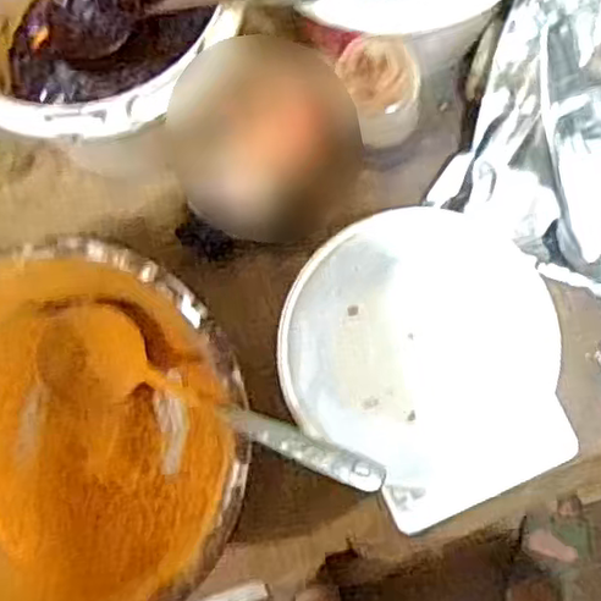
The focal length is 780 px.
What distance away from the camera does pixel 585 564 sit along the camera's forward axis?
140.4 cm

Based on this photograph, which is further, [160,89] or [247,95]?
[247,95]

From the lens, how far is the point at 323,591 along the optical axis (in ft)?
4.578

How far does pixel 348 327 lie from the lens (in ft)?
1.714

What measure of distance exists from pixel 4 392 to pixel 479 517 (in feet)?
3.244

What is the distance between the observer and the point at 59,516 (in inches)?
23.17

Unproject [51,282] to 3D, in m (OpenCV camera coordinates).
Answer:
(-0.177, -0.013, 0.577)

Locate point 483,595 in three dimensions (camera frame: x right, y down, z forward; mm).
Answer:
(319, 513, 1359)

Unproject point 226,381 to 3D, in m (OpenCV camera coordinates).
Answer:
(-0.045, 0.050, 0.489)

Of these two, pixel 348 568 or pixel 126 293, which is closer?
pixel 126 293

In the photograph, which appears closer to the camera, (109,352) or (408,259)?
(408,259)

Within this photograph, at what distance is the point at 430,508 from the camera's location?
539 millimetres

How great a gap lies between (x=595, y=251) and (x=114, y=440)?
37.0cm

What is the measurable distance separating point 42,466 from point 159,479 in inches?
3.49

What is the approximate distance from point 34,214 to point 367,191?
266mm

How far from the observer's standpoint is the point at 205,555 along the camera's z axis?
48.8cm

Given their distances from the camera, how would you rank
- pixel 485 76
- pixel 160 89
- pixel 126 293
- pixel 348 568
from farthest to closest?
pixel 348 568 > pixel 126 293 > pixel 485 76 > pixel 160 89

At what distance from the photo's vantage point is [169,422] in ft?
1.933

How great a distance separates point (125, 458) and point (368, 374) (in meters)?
0.196

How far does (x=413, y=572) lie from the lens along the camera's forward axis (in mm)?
1395

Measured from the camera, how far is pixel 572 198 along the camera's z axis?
1.659 feet

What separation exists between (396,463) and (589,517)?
3.299ft

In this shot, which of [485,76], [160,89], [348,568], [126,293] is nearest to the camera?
[160,89]
